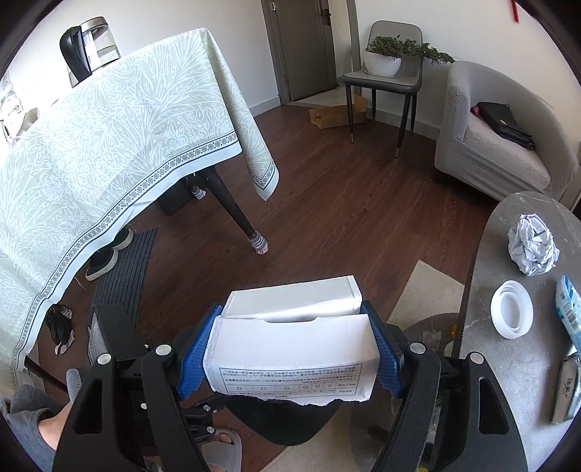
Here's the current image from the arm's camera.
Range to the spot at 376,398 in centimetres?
36.5 centimeters.
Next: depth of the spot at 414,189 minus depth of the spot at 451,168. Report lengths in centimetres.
15.3 centimeters.
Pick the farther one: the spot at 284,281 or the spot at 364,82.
The spot at 364,82.
